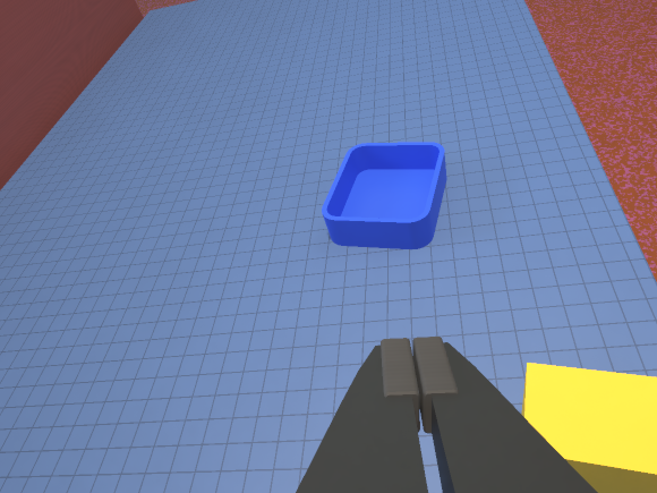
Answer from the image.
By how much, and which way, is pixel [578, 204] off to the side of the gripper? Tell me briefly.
Should be 15.7 cm to the right.
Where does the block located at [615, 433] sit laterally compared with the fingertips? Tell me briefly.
From here, 9.5 cm to the right.
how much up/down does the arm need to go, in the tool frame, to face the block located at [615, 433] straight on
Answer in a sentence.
Shift 6.7 cm down to line up.
